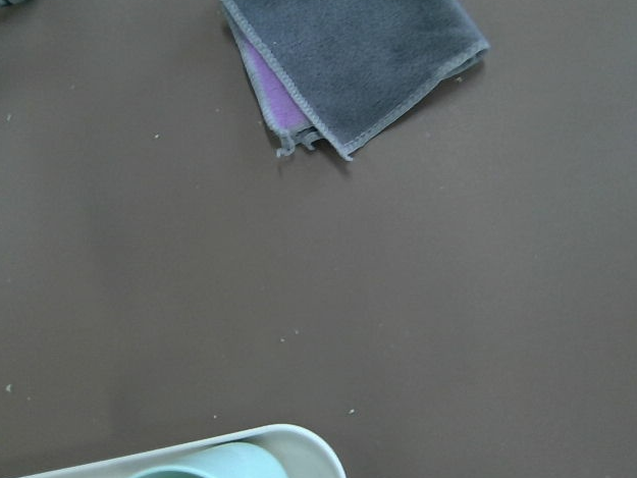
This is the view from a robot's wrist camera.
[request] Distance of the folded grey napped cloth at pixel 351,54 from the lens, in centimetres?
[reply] Approx. 27.8 centimetres.
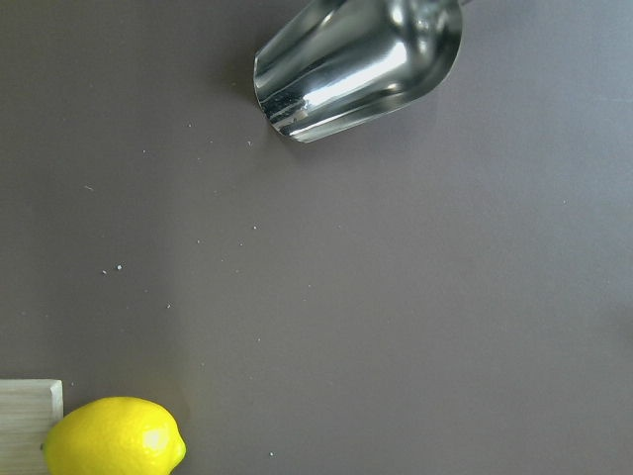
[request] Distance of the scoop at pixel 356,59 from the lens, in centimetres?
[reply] Approx. 31.9 centimetres.
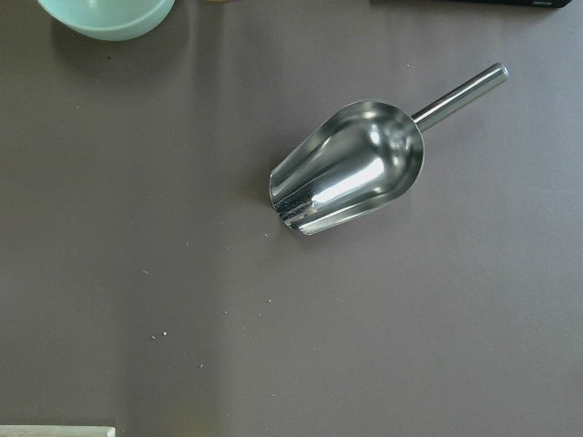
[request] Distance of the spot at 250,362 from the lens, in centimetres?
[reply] Approx. 39.6 centimetres.
